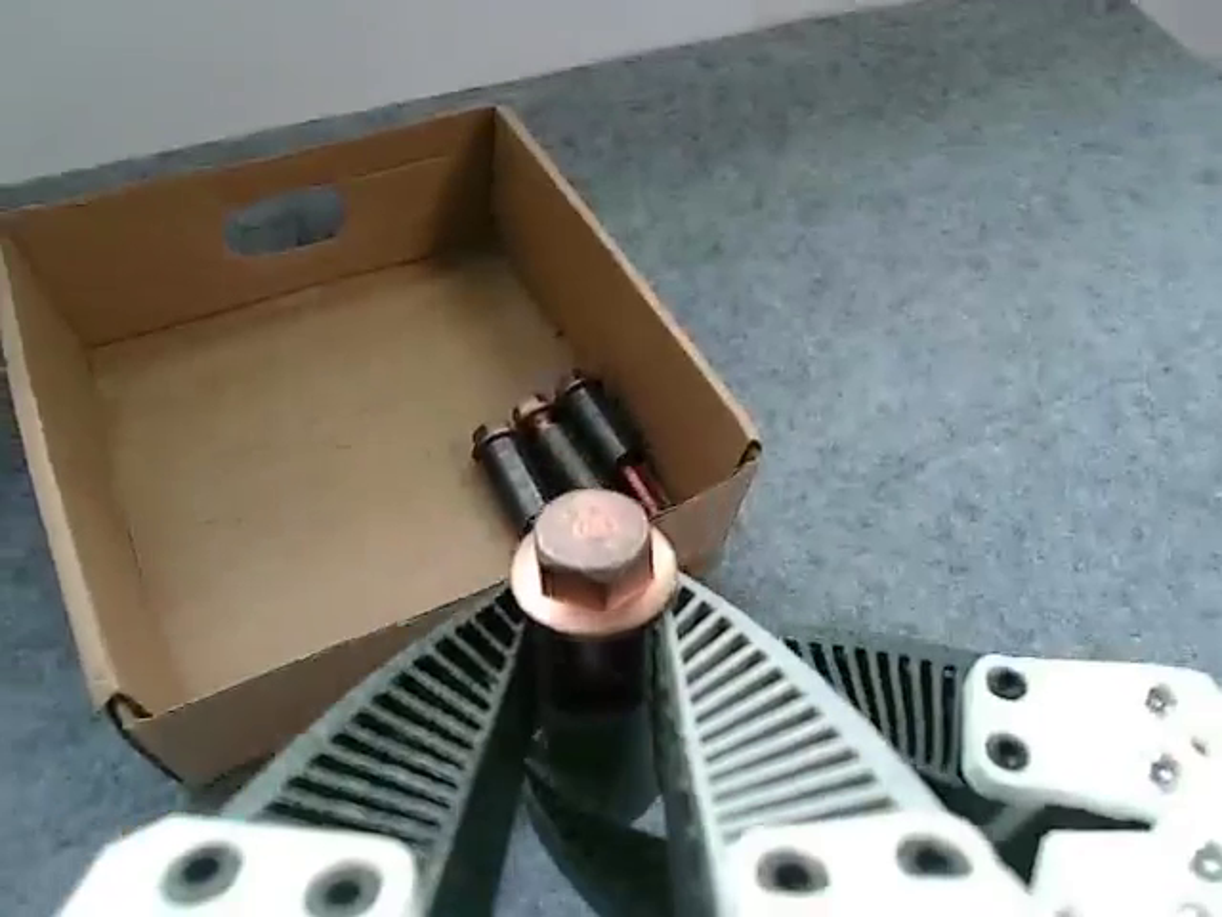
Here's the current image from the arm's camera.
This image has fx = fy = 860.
the copper bolt seen at column 596, row 572 aperture needed: 20 mm
nearer item, the copper bolt seen at column 596, row 572 vs the cardboard box: the copper bolt
